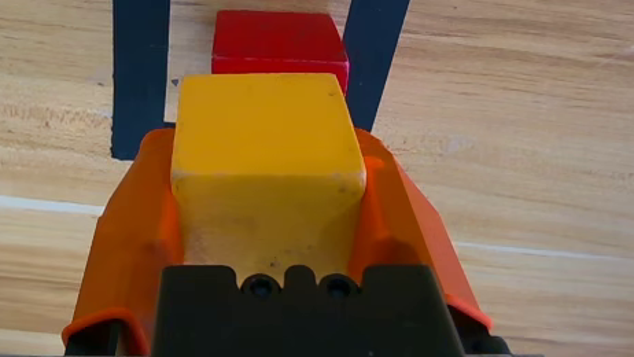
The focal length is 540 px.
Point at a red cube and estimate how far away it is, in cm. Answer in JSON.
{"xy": [280, 40], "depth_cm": 16.7}
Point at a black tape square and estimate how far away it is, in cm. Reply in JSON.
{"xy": [139, 10], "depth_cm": 18.8}
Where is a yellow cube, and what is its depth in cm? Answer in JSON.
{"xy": [266, 148], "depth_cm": 12.3}
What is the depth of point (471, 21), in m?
0.188
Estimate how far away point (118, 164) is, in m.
0.223
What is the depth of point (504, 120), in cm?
20.9
